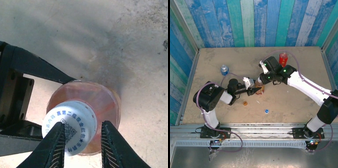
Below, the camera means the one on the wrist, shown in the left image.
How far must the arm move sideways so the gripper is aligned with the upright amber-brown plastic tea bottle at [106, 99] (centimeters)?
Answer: right: 2.0
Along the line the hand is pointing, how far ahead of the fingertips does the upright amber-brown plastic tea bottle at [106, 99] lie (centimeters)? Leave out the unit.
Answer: 5.1
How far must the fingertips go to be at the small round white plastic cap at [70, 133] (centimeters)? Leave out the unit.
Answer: 1.3
